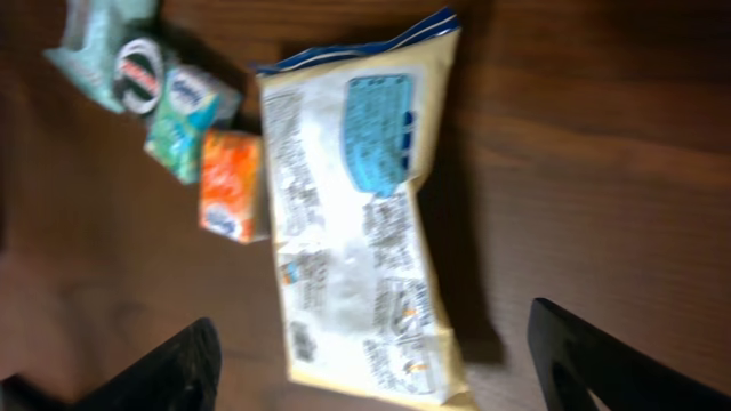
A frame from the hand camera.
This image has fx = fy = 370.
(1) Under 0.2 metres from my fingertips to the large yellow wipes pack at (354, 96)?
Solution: yes
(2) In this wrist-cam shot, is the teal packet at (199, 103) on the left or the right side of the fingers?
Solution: Left, that's it.
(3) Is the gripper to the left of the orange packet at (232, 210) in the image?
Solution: no
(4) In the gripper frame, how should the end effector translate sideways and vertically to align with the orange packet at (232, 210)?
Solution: Move the gripper 0.089 metres to the left and 0.037 metres down.
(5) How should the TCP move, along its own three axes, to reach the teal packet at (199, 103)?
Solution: In gripper coordinates, the offset from the fingertips to the teal packet at (199, 103) is 0.113 metres to the left, 0.029 metres up and 0.187 metres forward.
